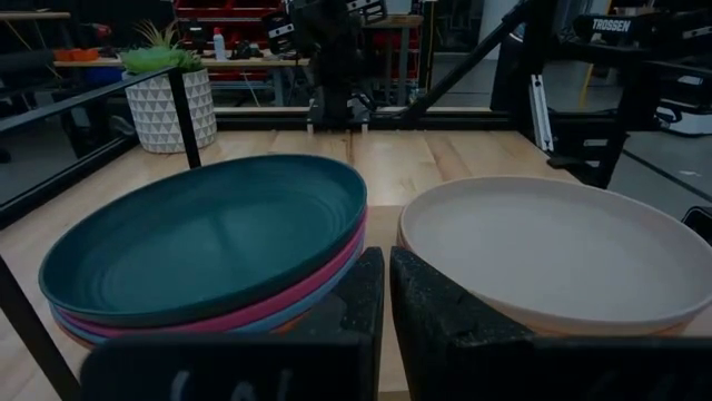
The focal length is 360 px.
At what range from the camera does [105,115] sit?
240.4 cm

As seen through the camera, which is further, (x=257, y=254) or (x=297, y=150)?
(x=297, y=150)

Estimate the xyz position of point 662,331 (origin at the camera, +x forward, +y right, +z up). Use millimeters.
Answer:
(169, 144, -60)

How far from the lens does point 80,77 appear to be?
8.388 feet

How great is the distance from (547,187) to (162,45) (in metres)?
0.610

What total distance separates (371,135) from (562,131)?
37.5cm

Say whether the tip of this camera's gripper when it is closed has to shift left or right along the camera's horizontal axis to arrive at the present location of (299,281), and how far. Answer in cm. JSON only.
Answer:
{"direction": "left", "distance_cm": 3.7}

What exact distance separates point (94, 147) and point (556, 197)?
10.016 feet

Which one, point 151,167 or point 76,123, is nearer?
point 151,167

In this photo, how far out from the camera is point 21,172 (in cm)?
240.4

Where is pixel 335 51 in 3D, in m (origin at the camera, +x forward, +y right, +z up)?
(0.633, -0.041, 0.268)

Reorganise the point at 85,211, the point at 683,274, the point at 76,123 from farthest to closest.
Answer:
the point at 76,123, the point at 85,211, the point at 683,274

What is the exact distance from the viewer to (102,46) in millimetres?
2662

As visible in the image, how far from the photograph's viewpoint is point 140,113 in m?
0.581

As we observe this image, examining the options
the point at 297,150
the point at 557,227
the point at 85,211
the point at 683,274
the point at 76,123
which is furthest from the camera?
the point at 76,123

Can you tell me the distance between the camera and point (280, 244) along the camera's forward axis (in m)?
0.253

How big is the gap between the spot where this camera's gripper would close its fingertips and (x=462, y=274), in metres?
0.153

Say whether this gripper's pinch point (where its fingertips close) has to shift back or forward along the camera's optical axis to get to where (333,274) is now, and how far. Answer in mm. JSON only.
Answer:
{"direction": "forward", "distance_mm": 74}

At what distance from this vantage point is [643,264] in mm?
235

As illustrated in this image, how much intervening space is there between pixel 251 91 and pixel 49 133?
1.843 metres

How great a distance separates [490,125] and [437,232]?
19.91 inches

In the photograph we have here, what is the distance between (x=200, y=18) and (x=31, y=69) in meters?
1.393

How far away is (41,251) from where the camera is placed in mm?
369

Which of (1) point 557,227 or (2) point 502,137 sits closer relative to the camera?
(1) point 557,227

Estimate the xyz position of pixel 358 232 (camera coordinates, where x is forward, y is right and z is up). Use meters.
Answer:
(0.202, 0.000, -0.016)

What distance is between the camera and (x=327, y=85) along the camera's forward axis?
0.680m

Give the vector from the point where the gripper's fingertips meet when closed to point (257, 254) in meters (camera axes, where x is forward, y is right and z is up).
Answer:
(0.139, -0.080, -0.016)
